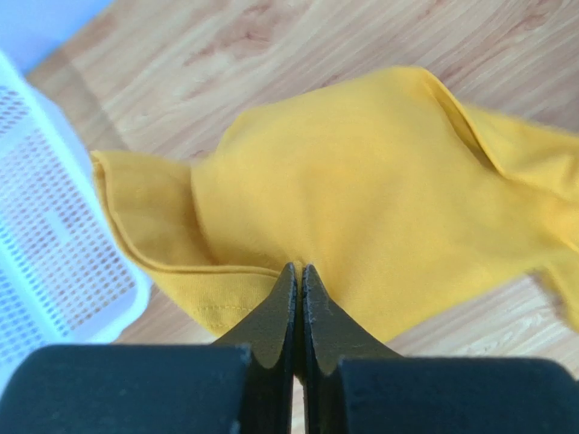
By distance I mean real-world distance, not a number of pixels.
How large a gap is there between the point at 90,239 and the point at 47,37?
10.58 inches

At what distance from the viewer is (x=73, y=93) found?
535mm

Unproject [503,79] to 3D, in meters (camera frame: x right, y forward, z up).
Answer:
(0.242, 0.432, 0.155)

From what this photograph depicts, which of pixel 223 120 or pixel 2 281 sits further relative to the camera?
pixel 2 281

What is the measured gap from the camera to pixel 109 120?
0.525 m

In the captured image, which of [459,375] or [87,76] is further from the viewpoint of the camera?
[87,76]

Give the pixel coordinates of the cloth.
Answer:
[337, 190]

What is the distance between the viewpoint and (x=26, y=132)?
0.541 m

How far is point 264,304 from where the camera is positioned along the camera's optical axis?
10.0cm

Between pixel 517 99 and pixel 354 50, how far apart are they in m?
0.193

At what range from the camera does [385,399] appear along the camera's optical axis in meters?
0.030

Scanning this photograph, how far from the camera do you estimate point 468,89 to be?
0.439 meters

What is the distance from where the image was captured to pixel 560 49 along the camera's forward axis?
1.379 feet

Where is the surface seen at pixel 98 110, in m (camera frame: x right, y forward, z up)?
(-0.255, 0.528, 0.143)

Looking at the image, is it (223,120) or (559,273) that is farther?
(223,120)

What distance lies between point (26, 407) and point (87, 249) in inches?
22.01

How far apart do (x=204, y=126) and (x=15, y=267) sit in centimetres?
33.4

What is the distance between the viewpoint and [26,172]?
54.7 cm
